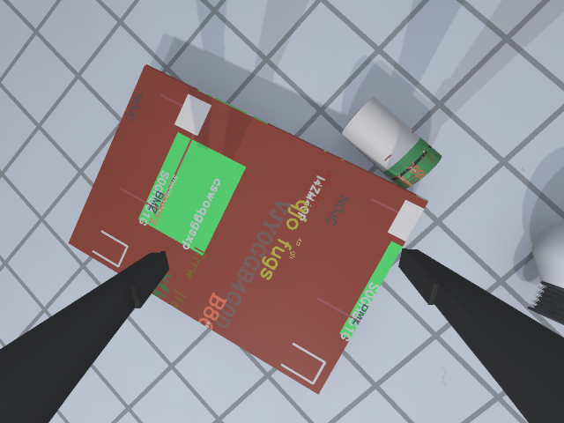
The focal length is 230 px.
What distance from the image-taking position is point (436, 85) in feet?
0.471

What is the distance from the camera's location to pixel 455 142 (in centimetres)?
14.3

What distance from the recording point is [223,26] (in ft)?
0.526

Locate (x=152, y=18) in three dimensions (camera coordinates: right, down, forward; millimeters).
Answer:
(-93, -139, 167)

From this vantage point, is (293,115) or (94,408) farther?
(94,408)

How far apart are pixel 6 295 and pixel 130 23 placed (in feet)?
0.780

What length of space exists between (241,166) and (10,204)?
20.3cm

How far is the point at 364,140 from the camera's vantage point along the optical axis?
130 mm

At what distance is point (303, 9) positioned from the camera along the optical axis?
0.502 feet

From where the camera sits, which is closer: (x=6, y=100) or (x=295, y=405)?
(x=295, y=405)

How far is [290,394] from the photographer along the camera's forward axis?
0.529ft

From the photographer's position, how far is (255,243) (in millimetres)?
139

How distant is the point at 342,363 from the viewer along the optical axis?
15.6cm

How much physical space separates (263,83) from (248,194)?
0.080 meters

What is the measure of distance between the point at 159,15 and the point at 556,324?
0.328 meters

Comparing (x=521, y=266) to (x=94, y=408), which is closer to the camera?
(x=521, y=266)

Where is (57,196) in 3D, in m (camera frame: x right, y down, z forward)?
(-0.176, -0.012, 0.182)
